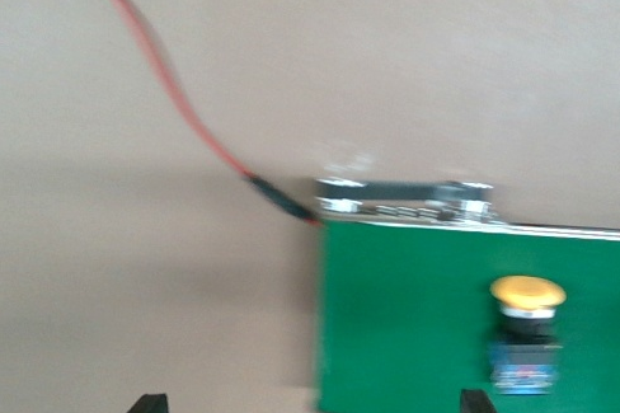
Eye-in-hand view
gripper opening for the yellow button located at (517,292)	0.02 m
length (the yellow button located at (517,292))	0.05 m
